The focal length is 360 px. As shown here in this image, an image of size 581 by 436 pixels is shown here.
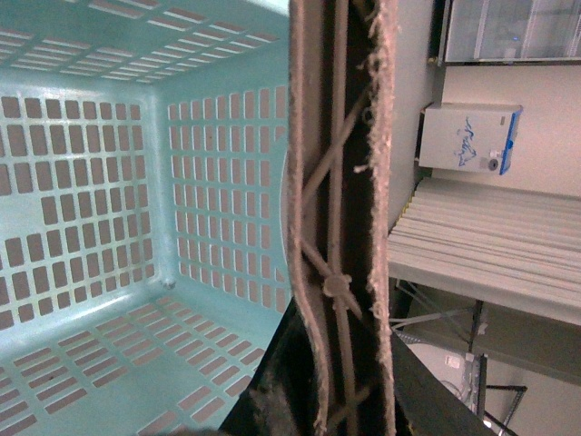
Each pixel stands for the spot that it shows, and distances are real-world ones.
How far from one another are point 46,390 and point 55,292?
0.079 meters

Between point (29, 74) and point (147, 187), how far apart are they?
12.6cm

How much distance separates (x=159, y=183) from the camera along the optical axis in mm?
354

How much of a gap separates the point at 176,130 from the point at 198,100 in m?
0.042

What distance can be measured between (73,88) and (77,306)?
18.3cm

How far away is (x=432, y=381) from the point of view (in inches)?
2.80

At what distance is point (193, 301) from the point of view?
36.4 cm

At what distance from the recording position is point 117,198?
325mm

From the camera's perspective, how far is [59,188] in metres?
0.287

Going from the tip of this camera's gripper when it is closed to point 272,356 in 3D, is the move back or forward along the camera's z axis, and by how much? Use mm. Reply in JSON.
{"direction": "back", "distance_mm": 26}

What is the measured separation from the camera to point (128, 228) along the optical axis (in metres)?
0.339

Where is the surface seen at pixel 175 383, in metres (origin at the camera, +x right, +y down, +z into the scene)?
(-0.087, 0.121, 0.272)

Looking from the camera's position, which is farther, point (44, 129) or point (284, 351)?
point (44, 129)

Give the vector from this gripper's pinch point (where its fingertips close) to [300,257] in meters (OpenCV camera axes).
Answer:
(-0.008, -0.012, -0.029)

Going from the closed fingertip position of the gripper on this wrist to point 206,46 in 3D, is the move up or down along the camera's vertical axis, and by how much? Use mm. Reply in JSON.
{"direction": "up", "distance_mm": 134}

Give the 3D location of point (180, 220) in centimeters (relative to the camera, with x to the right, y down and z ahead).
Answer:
(-10.9, -0.3, 35.8)

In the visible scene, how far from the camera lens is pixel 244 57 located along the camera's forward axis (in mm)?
260

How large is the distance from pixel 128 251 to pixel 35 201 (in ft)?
0.298

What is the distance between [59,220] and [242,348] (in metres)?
0.184

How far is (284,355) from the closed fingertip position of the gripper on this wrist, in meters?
0.030

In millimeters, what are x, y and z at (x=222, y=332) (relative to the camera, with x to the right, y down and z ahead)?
(-61, 100, 328)

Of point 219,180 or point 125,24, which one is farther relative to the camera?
point 219,180

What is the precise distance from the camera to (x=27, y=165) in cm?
26.7

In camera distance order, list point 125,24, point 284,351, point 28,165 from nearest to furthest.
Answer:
1. point 284,351
2. point 125,24
3. point 28,165

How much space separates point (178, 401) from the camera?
259mm

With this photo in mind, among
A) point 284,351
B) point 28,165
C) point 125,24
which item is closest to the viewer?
point 284,351
